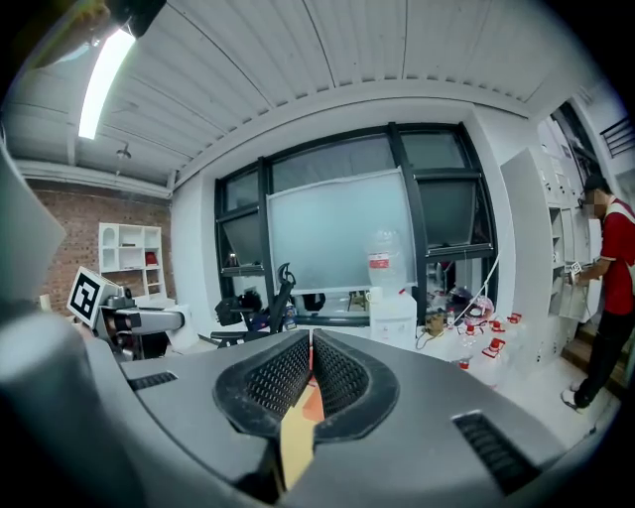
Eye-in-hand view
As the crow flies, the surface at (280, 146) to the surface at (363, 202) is 1.23m.
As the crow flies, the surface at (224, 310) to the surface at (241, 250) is 0.82m.
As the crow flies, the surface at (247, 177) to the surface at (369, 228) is 1.82m.
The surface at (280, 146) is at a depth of 1.57m.
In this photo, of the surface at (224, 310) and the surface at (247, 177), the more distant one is the surface at (247, 177).
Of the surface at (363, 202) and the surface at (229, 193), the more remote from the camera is the surface at (229, 193).
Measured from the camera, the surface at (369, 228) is 1.46m away.
